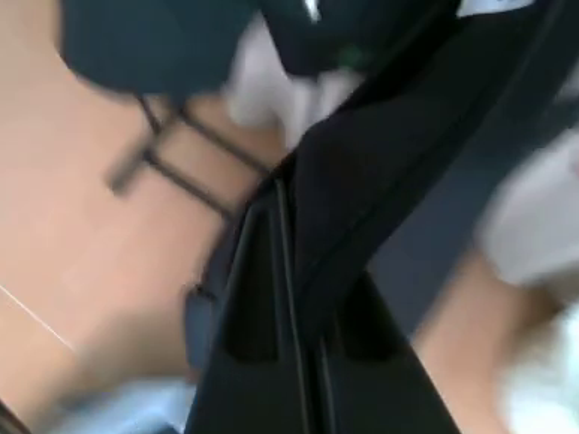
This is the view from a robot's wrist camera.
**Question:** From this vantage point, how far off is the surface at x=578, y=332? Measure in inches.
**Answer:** 39.7

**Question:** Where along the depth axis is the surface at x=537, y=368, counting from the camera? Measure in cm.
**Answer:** 97.3

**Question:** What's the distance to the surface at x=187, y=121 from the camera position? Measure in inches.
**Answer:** 53.6

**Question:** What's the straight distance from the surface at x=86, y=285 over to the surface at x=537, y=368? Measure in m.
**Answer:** 1.017

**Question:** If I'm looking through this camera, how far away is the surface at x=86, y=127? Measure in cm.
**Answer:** 132.0

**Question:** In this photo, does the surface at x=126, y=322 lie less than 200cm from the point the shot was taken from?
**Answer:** yes

